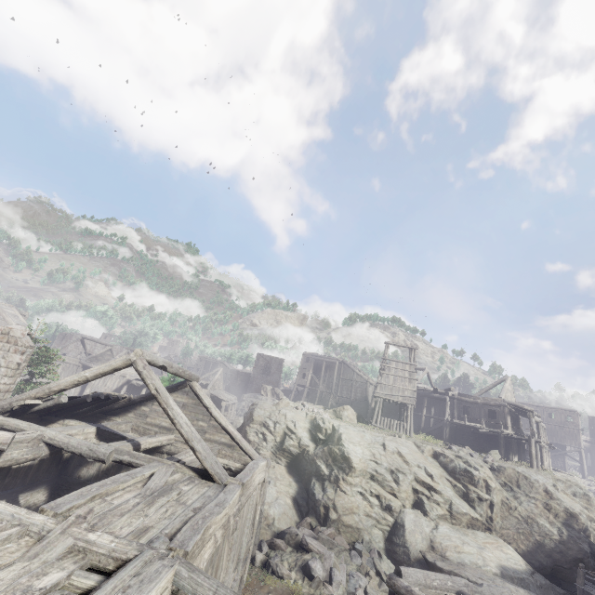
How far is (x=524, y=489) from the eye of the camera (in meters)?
20.2

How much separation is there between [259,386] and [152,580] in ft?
197

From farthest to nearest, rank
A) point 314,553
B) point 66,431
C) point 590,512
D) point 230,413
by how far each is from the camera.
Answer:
1. point 230,413
2. point 590,512
3. point 314,553
4. point 66,431

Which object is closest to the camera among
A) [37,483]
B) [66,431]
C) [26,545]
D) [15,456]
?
[26,545]

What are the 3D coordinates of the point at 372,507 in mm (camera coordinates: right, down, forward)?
(4520, 12662, 17969)

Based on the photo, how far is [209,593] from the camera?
445cm

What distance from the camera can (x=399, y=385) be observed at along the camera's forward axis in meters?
28.8

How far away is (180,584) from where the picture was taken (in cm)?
449

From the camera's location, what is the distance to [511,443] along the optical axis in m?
28.5

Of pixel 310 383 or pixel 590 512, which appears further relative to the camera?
pixel 310 383

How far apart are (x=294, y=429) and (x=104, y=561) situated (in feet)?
62.4

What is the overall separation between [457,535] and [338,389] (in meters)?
33.1

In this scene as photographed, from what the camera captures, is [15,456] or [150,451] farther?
[150,451]

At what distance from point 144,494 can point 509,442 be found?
3339 cm

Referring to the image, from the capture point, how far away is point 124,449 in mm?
9812

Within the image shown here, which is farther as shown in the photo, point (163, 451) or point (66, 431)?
point (163, 451)

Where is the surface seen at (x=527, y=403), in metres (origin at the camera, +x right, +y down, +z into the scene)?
(42.01, 19.43, 54.31)

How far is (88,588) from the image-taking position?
4195 millimetres

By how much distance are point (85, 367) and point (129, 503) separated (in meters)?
40.2

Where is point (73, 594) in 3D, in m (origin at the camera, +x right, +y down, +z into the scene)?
(-2.88, 3.83, 3.84)

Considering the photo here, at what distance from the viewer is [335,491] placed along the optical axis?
18.2 m

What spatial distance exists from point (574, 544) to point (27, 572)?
89.4 feet

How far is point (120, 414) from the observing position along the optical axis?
14375mm
